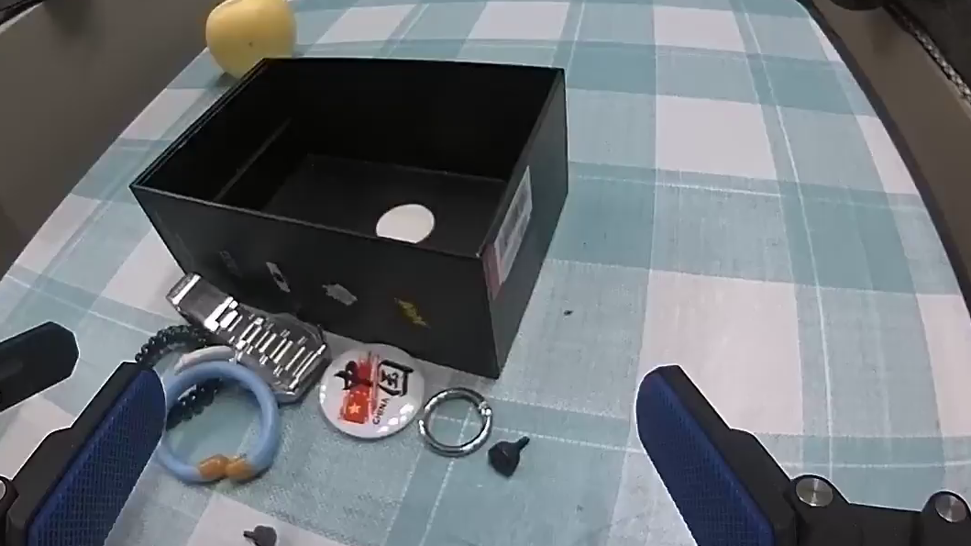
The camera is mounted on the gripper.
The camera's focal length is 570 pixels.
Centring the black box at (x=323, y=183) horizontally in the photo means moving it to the right.
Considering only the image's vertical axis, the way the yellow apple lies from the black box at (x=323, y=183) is up.
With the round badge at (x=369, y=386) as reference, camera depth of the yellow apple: farther.
